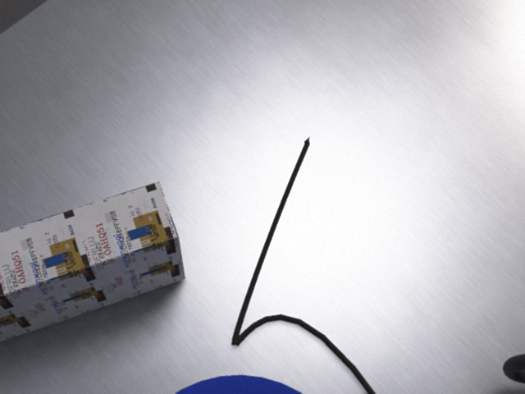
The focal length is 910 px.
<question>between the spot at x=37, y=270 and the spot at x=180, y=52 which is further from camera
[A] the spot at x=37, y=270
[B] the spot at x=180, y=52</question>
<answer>[B]</answer>
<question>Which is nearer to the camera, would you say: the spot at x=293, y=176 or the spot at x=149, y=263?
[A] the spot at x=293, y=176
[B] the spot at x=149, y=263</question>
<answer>[B]</answer>
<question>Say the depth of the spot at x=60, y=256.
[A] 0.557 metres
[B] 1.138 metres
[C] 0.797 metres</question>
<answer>[A]</answer>
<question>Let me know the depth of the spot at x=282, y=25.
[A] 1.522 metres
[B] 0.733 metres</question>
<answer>[B]</answer>
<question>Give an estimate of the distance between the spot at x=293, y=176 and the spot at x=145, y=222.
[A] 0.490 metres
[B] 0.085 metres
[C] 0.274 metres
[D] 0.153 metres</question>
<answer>[D]</answer>
